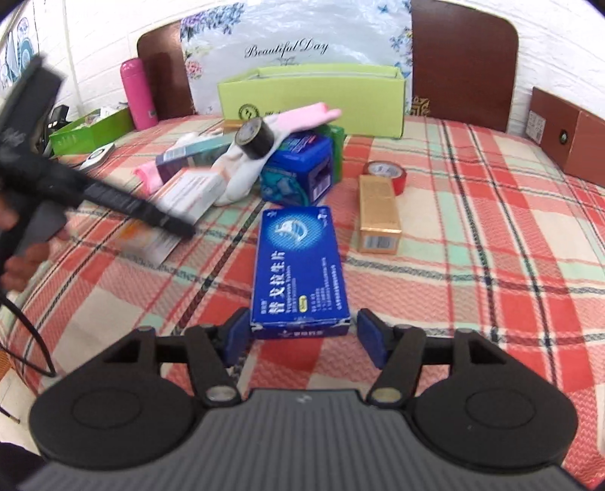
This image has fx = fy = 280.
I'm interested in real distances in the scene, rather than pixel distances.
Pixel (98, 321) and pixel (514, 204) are 42.0 cm apart.
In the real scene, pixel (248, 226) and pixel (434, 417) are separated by 22.1 cm, point to point.
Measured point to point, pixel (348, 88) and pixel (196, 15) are 42.7 cm apart.
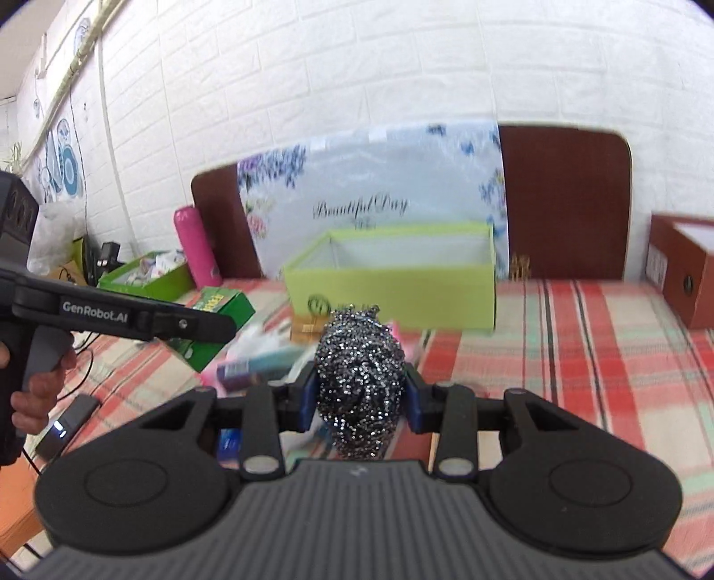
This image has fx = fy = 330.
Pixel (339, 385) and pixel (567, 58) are 53.6 cm apart.
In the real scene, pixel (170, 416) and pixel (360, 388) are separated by 6.8 cm, point to point.
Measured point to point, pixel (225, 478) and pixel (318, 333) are 36.5 cm apart.
